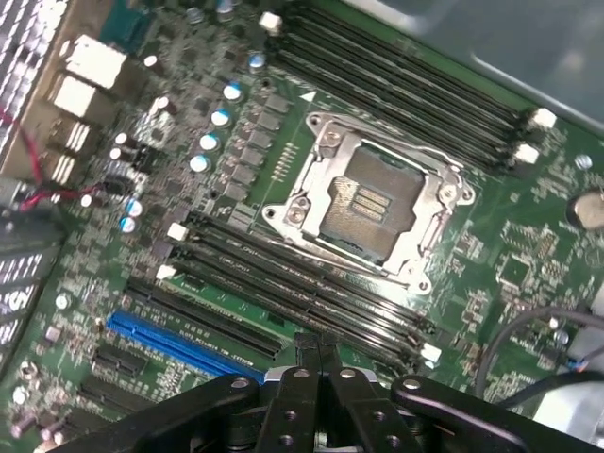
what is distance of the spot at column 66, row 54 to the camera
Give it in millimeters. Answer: about 168mm
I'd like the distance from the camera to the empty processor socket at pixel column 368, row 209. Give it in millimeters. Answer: about 204mm
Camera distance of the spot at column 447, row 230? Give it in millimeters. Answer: about 209mm
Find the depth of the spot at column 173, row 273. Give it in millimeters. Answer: about 187mm
